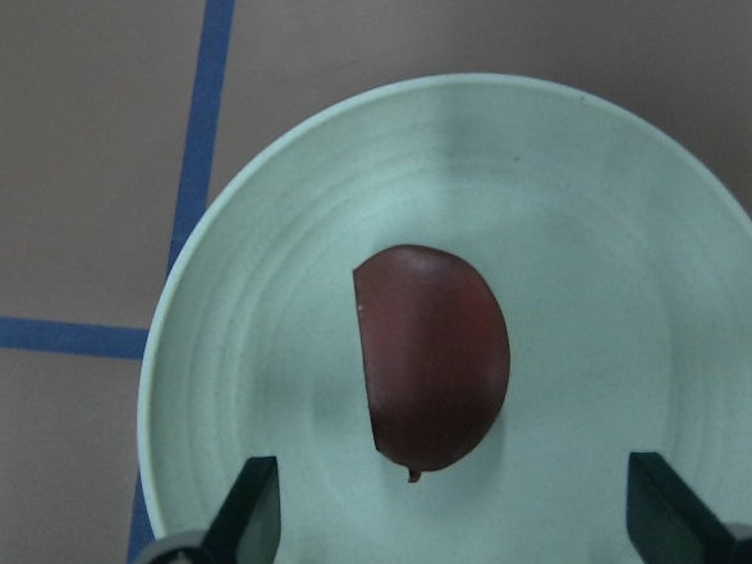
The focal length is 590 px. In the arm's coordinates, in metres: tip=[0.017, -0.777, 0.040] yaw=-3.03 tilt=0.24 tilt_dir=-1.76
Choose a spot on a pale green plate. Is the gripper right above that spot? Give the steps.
Pale green plate: pixel (654, 330)
Spot straight below the gripper: (449, 471)
Error right in the image ≈ 0.075 m
Error up in the image ≈ 0.037 m
Image right, in the arm's axes = (cos(yaw), sin(yaw)) = (cos(-3.03), sin(-3.03)) = (-0.994, -0.111)
Image up, in the arm's axes = (-sin(yaw), cos(yaw)) = (0.111, -0.994)
Move = error right × image right + error up × image up = 0.075 × (-0.994, -0.111) + 0.037 × (0.111, -0.994) = (-0.070, -0.045) m
Target = tip + move = (0.017, -0.777) + (-0.070, -0.045) = (-0.053, -0.822) m
Length of the move = √((-0.070)² + (-0.045)²) = 0.083 m
Lined up (within 0.02 m)? 0.083 ≥ 0.02, so no
